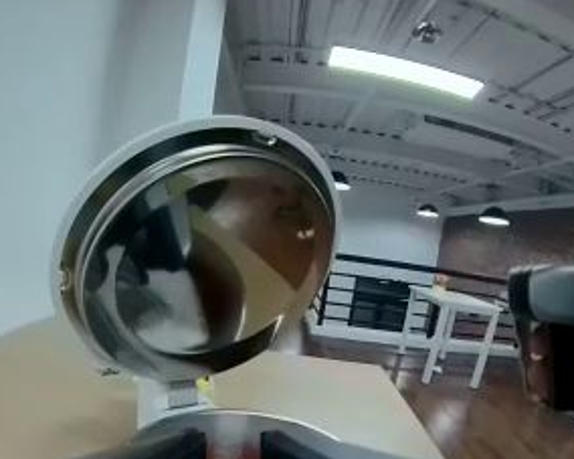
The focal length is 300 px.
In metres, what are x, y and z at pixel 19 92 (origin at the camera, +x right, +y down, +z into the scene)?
(-0.665, -0.390, 0.579)

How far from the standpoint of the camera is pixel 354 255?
4.620 m

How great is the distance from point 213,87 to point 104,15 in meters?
0.669

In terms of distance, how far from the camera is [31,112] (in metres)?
0.633

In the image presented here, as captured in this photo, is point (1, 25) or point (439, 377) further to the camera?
point (439, 377)

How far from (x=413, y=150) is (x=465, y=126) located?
0.951m

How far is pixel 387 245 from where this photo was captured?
469.4cm

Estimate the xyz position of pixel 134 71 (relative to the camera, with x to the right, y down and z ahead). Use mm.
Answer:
(-589, -668, 1092)

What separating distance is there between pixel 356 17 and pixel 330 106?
5.067 ft

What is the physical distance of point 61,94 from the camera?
0.743 meters

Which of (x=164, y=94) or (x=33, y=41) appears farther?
(x=164, y=94)

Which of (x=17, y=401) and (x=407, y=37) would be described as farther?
(x=407, y=37)

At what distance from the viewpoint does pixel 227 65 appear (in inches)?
103.78

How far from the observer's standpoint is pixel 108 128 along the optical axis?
3.343 ft

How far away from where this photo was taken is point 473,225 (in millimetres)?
4882

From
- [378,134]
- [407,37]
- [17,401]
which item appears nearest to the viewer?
[17,401]

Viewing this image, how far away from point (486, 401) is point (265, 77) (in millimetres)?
3904

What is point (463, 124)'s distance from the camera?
3582mm

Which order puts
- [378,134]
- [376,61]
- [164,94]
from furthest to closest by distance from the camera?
[378,134], [376,61], [164,94]

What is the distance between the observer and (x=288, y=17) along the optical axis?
2471 millimetres

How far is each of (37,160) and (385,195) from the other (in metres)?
4.604

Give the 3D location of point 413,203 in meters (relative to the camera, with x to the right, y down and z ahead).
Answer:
(1.942, -0.421, 4.737)

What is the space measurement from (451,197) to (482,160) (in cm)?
72.1
